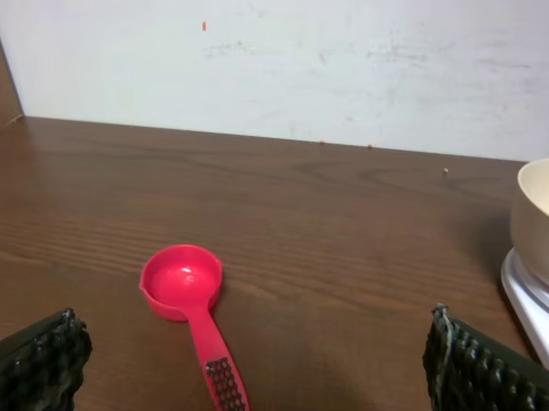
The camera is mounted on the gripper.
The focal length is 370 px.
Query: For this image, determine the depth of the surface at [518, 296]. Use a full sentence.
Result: The surface at [518, 296] is at a depth of 31 cm.
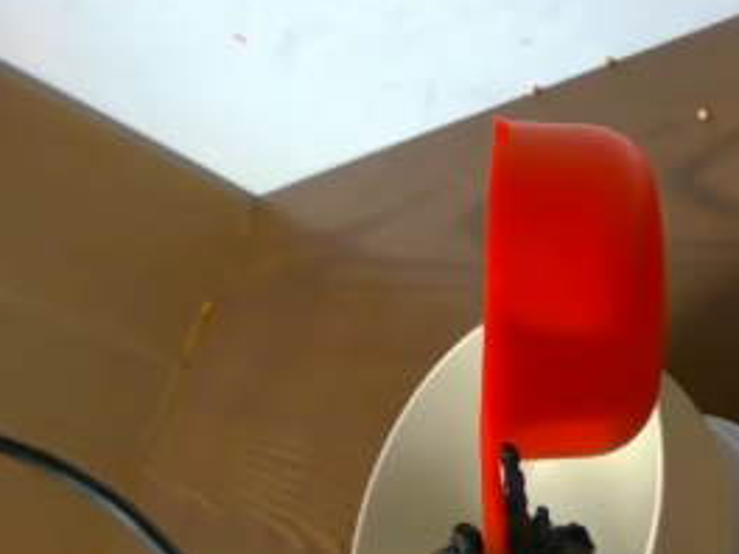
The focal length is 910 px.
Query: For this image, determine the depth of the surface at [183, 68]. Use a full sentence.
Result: The surface at [183, 68] is at a depth of 85 cm.
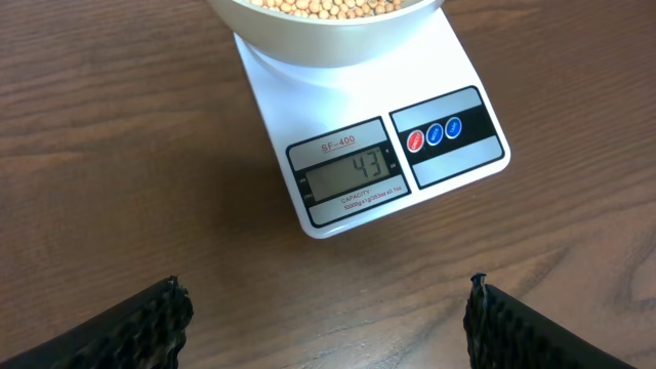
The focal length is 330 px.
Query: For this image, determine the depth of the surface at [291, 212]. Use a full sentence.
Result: The surface at [291, 212] is at a depth of 22 cm.
